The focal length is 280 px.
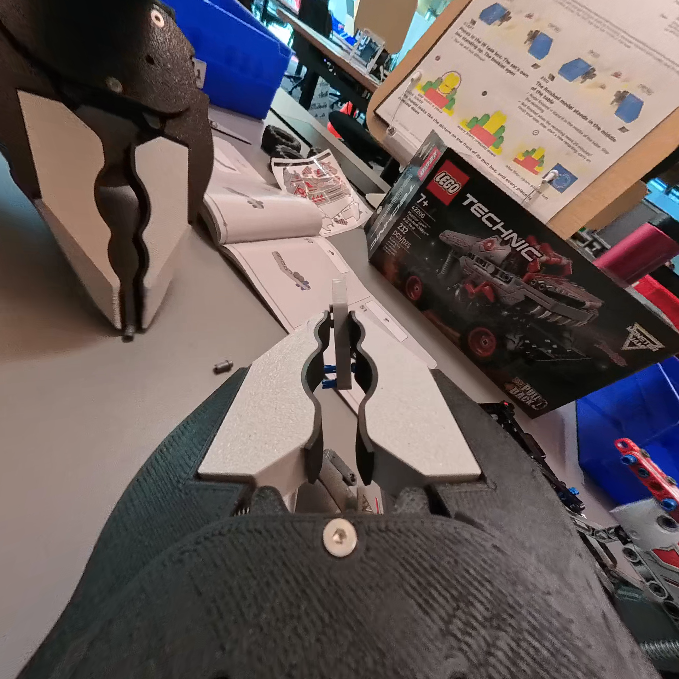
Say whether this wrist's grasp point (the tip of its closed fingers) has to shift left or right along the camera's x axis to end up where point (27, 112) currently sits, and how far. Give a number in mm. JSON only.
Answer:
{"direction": "left", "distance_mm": 127}

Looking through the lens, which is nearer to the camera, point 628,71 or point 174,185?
point 174,185

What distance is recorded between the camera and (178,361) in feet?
0.538

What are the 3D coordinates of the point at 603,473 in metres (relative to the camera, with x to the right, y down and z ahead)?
(0.266, 0.135, 0.287)

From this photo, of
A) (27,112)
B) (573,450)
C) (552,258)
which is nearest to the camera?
(27,112)

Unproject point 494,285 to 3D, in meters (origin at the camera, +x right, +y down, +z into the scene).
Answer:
(0.157, -0.054, 0.287)

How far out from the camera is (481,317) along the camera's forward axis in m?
0.306

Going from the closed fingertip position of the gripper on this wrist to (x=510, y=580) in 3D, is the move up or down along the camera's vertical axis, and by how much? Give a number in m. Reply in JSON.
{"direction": "down", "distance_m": 0.052}

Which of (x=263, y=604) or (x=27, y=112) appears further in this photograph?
(x=27, y=112)

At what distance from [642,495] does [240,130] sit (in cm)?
64.0

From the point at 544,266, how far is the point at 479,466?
0.266 metres

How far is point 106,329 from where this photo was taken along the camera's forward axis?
15.5 cm

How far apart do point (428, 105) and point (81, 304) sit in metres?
0.471

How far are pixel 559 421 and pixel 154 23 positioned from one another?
484 millimetres

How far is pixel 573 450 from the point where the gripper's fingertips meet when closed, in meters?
0.342

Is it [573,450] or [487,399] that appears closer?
[487,399]

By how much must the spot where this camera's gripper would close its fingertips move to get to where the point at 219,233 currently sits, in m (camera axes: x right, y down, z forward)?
(-0.097, -0.071, 0.077)

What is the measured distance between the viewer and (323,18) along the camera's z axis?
10.896 ft

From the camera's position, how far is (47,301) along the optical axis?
149 mm

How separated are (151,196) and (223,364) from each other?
0.317ft

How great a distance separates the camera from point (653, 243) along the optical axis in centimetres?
38.3

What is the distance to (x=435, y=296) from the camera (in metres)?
0.326

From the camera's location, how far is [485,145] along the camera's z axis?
376 millimetres

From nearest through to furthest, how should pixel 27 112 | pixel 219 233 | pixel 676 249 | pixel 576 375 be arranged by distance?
pixel 27 112 → pixel 219 233 → pixel 576 375 → pixel 676 249

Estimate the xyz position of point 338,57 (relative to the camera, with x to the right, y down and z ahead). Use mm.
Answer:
(-3, -1534, 1550)

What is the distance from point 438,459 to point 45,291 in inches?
8.10

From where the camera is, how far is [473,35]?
379 mm
